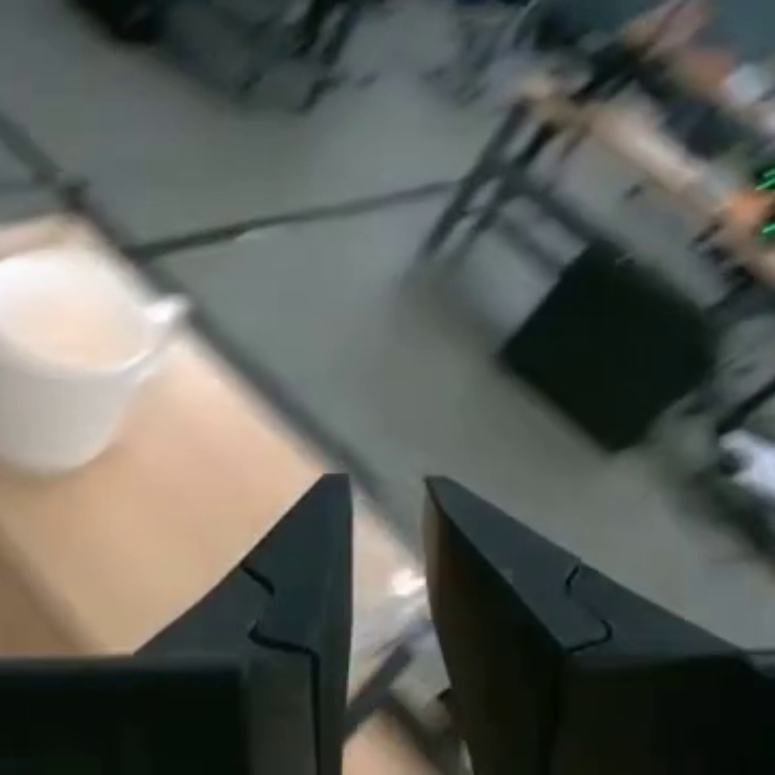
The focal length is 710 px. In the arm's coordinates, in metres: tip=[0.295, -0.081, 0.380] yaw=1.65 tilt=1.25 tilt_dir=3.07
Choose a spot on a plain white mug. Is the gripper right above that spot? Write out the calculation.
Plain white mug: pixel (69, 334)
Spot straight below the gripper: below the picture
Offset right in the picture ≈ -0.079 m
Offset up in the picture ≈ 0.205 m
Picture right, in the arm's axes = (cos(yaw), sin(yaw)) = (cos(1.65), sin(1.65)) = (-0.079, 0.997)
Picture up, in the arm's axes = (-sin(yaw), cos(yaw)) = (-0.997, -0.079)
Move = offset right × picture right + offset up × picture up = -0.079 × (-0.079, 0.997) + 0.205 × (-0.997, -0.079) = (-0.198, -0.095) m
New position = tip + move = (0.295, -0.081) + (-0.198, -0.095) = (0.097, -0.176) m
Length of the move = √((-0.198)² + (-0.095)²) = 0.220 m
Lined up (within 0.02 m)? 0.220 ≥ 0.02, so no
